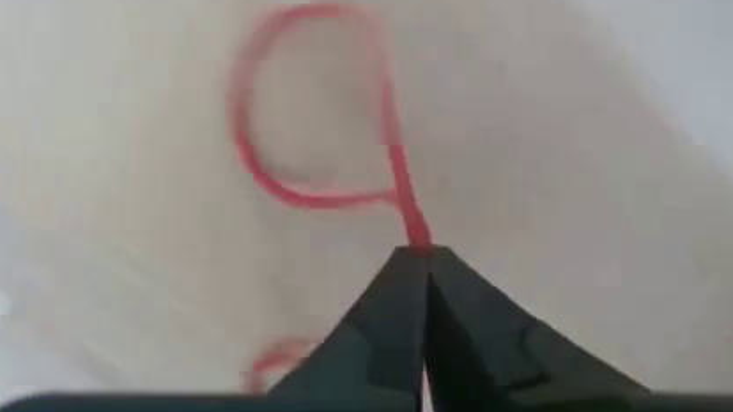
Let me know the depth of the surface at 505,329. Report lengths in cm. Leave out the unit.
7.2
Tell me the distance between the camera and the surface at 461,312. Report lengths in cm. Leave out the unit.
7.7
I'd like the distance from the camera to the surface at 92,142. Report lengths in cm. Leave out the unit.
12.9
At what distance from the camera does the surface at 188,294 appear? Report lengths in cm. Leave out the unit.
13.9
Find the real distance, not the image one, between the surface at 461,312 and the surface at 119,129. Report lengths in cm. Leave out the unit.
9.1
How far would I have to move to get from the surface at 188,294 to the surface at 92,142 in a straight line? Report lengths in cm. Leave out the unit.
4.1
